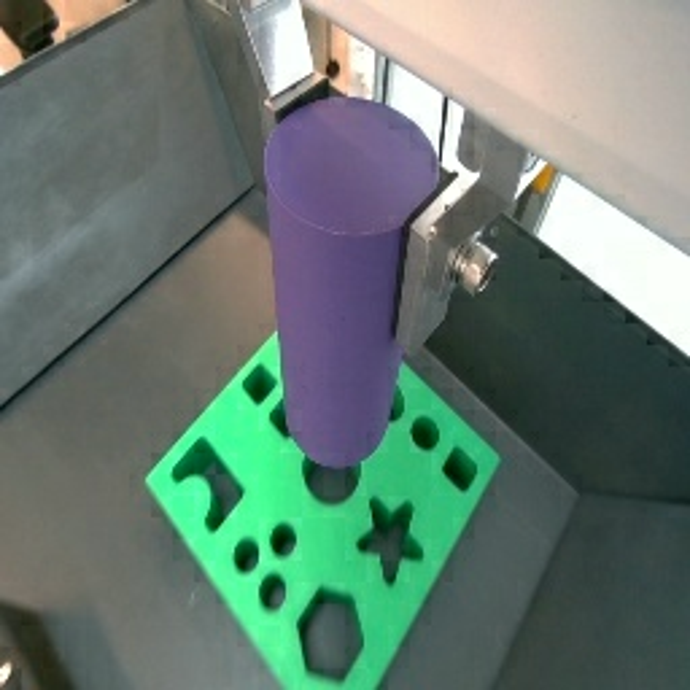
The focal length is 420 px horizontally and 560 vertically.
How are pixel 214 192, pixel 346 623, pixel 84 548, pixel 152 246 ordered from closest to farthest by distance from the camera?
pixel 346 623 < pixel 84 548 < pixel 152 246 < pixel 214 192

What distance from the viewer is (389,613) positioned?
1.094ft

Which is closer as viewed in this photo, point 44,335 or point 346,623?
point 346,623

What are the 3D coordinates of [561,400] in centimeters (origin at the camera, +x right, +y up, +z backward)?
(21.6, -4.0, -40.1)

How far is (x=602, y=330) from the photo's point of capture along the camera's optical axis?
35.2 cm

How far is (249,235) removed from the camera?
559 mm

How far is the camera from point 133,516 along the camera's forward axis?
1.345ft

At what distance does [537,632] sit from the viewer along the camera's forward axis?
0.362 m

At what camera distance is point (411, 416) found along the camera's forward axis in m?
0.403

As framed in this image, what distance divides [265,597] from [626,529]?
32.2 cm

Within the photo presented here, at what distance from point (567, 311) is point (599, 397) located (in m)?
0.067

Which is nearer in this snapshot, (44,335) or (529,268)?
(529,268)

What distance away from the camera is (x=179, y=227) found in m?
0.541

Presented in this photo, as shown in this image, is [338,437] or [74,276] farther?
[74,276]

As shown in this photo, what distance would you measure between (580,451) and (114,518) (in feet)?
1.504

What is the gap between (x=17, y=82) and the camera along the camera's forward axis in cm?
45.4

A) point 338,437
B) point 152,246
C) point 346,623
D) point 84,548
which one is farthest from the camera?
point 152,246

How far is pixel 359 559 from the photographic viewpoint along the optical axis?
349mm

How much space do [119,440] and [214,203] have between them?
25.9 centimetres

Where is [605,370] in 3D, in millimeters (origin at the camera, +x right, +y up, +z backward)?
(233, -17, -362)

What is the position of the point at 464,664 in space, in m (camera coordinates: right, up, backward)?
(0.111, -0.208, -0.362)

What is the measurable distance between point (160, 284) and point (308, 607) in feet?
1.134

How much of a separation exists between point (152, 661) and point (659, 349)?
46.2 centimetres
